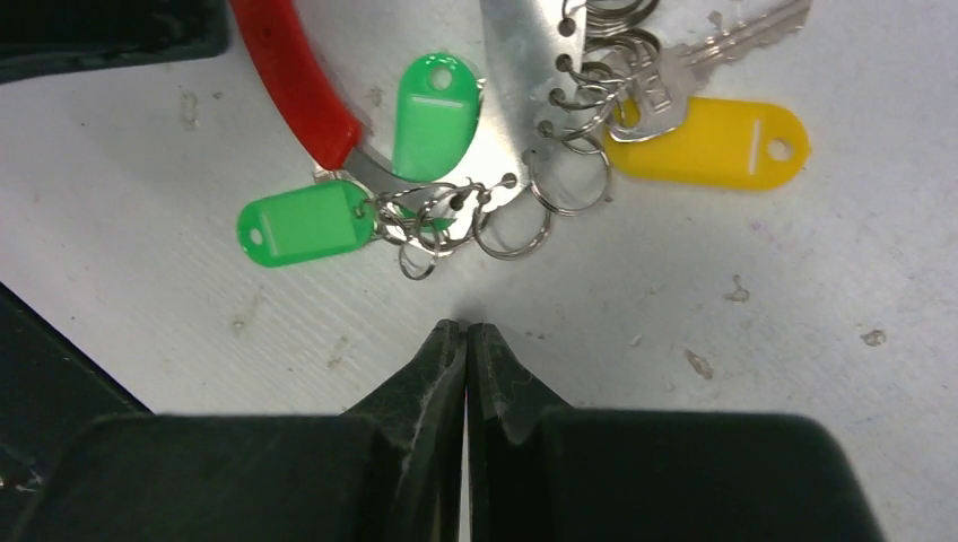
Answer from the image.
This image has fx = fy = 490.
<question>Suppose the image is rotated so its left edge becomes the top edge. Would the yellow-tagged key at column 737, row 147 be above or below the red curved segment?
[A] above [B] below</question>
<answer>[B] below</answer>
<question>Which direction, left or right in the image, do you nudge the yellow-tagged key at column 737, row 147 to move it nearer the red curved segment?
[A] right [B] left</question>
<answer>[B] left</answer>
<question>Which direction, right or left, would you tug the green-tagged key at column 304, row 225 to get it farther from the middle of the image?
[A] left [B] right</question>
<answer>[A] left</answer>
